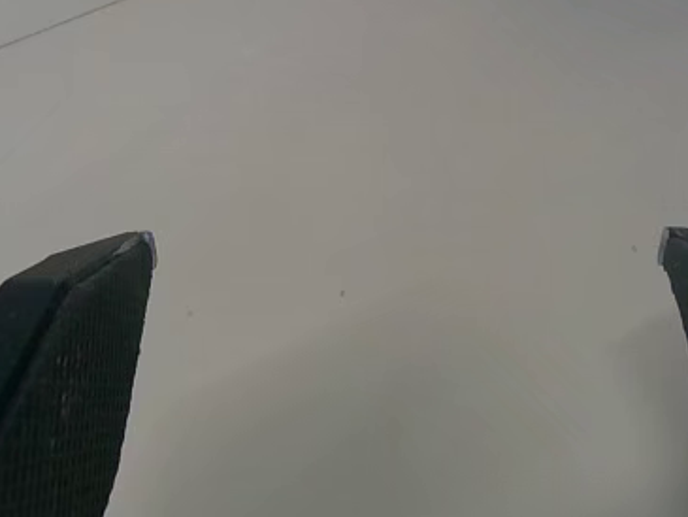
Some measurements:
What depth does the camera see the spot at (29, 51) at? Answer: 11.8 inches
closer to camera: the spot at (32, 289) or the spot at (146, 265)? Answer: the spot at (32, 289)
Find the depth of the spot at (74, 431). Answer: 2.9 inches
